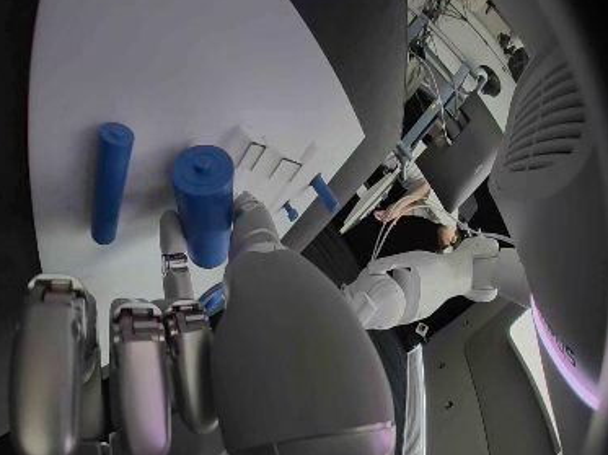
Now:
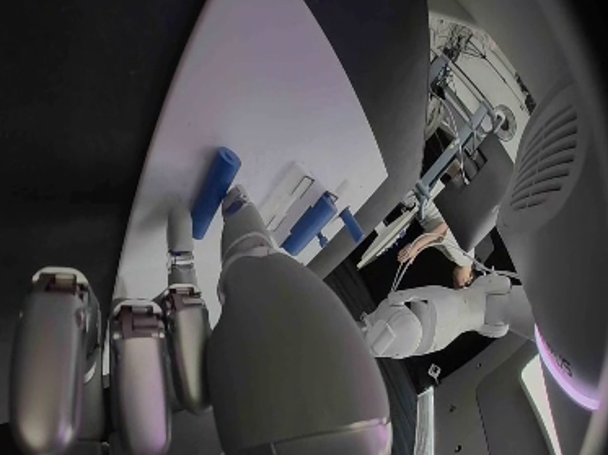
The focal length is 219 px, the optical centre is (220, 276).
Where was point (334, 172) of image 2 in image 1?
[300, 136]
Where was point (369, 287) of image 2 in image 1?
[354, 251]
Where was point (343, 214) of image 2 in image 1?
[314, 183]
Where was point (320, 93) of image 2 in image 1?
[260, 35]
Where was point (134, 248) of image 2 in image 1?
[54, 260]
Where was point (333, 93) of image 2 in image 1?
[280, 35]
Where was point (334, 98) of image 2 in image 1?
[283, 41]
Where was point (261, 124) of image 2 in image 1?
[177, 85]
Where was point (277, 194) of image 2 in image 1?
hidden
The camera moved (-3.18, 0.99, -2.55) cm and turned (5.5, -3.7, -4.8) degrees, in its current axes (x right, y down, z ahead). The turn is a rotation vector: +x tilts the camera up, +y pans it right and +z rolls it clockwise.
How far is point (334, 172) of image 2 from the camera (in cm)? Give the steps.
In image 1: (300, 136)
Lens distortion: too large to triangulate
Estimated depth ~ 19.7 cm
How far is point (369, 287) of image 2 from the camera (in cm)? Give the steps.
In image 1: (354, 251)
Lens distortion: too large to triangulate
Estimated depth ~ 219.6 cm
